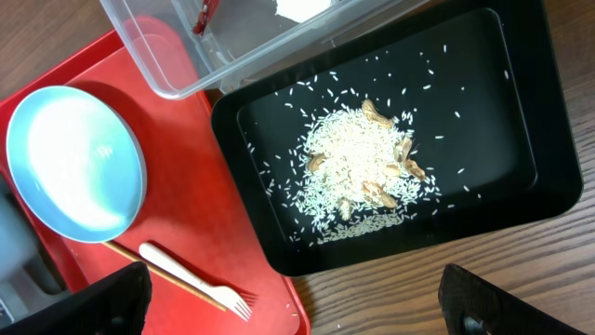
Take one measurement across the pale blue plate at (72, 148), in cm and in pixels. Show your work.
Real size ≈ 17.8 cm
Edge pixels: (18, 106), (132, 221)
Apparent size = √((132 - 18)² + (221 - 106)²) = 162 px
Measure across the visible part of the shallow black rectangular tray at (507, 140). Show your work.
Real size ≈ 27.3 cm
Edge pixels: (232, 172), (562, 94)
Apparent size = √((562 - 232)² + (172 - 94)²) = 339 px
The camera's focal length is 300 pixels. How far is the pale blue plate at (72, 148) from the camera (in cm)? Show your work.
Distance = focal length · real size / apparent size = 300 · 17.8 / 162 = 33.0 cm
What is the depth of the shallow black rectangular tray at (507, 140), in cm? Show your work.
Distance = focal length · real size / apparent size = 300 · 27.3 / 339 = 24.2 cm
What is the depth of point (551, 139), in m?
0.241
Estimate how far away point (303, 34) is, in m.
0.201
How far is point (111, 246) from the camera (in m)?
0.375
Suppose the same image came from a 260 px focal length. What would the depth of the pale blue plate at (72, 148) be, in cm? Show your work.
Distance = focal length · real size / apparent size = 260 · 17.8 / 162 = 28.6 cm
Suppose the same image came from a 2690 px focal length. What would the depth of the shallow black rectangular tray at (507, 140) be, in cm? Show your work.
Distance = focal length · real size / apparent size = 2690 · 27.3 / 339 = 216.6 cm
